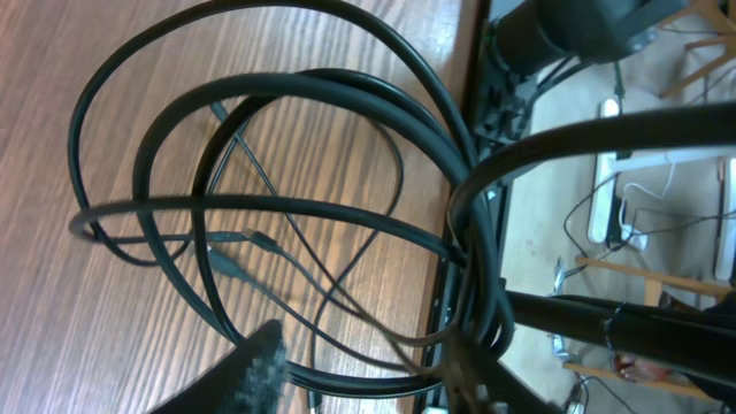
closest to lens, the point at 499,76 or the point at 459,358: the point at 459,358
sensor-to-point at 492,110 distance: 35.5 cm
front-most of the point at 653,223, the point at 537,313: the point at 537,313
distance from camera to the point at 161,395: 26.4 cm
